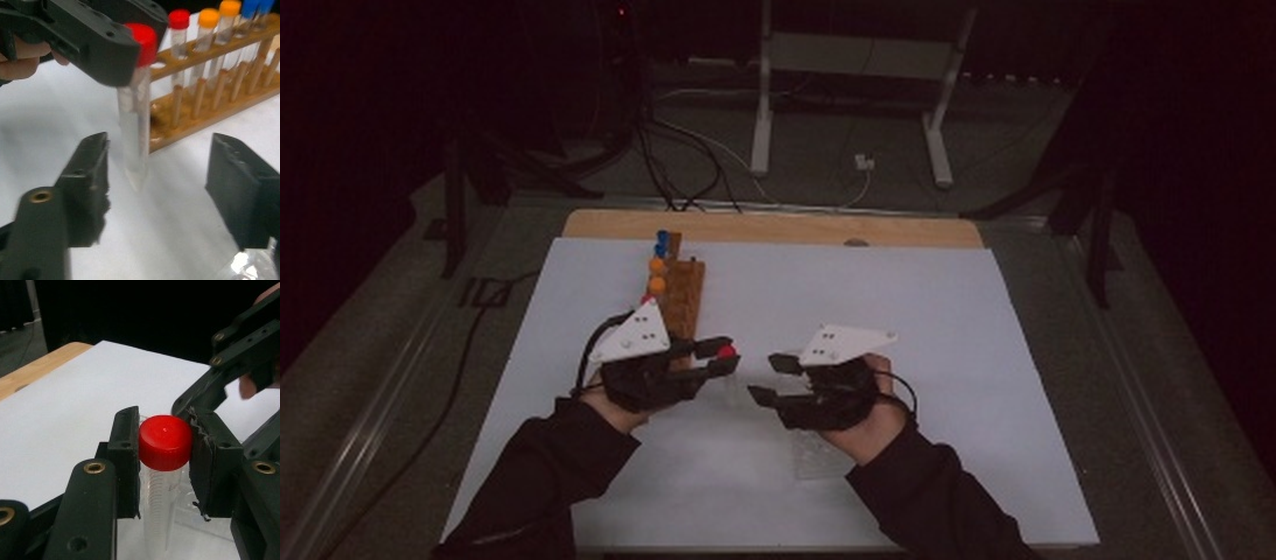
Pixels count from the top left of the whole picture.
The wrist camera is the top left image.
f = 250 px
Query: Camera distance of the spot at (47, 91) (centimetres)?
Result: Measured from the camera, the spot at (47, 91) is 38.9 centimetres away.
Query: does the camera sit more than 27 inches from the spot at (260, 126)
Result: No.
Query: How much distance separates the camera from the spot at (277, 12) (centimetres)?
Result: Measured from the camera, the spot at (277, 12) is 132.5 centimetres away.
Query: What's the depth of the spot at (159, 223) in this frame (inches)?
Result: The camera sees the spot at (159, 223) at a depth of 9.7 inches.
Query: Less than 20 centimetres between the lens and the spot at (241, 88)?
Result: No.
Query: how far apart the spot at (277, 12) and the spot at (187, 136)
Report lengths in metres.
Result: The actual distance between the spot at (277, 12) and the spot at (187, 136) is close to 1.371 metres.
